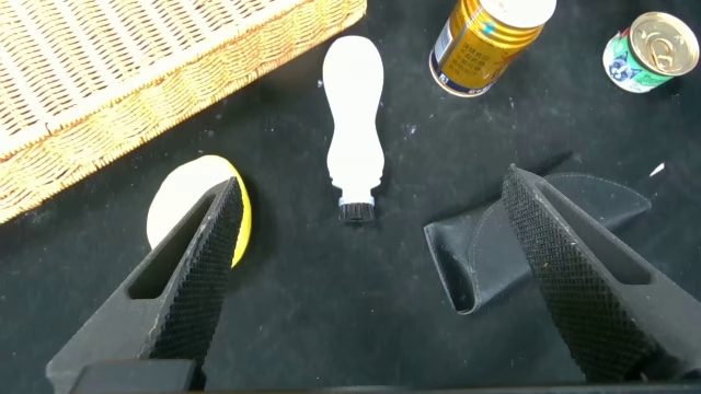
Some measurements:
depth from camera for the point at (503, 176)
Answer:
30.9 centimeters
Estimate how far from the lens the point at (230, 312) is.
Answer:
25.8 centimeters
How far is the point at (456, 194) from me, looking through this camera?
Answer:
30.0 centimeters
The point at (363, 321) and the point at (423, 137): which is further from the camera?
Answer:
The point at (423, 137)
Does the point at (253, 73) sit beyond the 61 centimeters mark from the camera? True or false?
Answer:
False
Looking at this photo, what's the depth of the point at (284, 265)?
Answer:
27.1 centimeters
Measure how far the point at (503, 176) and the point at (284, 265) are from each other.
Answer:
20.1 centimeters
